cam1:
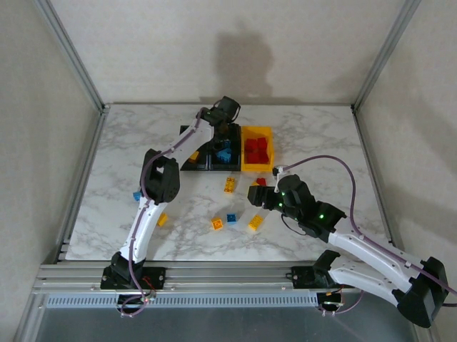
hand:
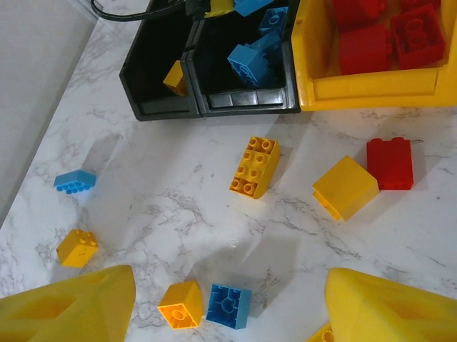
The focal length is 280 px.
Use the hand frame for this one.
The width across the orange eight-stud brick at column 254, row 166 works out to 0.036m.
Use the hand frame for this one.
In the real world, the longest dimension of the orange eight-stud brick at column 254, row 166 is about 0.061m.
